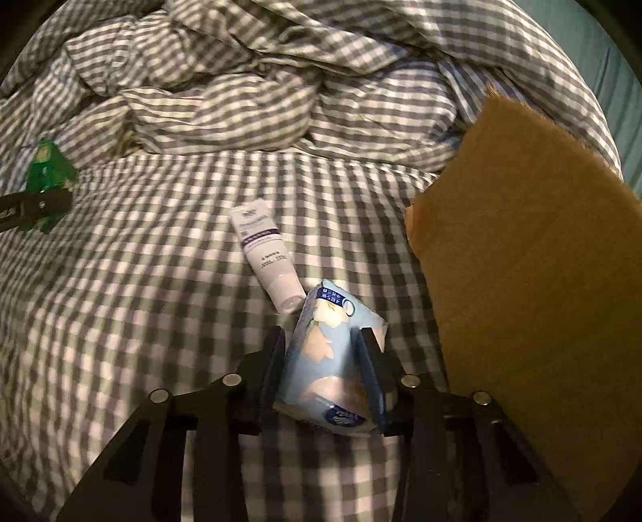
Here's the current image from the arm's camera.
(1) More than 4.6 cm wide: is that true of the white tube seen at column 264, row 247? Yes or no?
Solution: No.
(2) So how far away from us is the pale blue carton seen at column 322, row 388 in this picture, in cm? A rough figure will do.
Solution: ~10 cm.
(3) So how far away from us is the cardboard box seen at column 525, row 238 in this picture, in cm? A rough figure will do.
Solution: ~7 cm.
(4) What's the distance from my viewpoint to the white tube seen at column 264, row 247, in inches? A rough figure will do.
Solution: ~7 in.
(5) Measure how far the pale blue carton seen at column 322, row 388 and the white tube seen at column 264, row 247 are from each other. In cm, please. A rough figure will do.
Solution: ~10 cm.
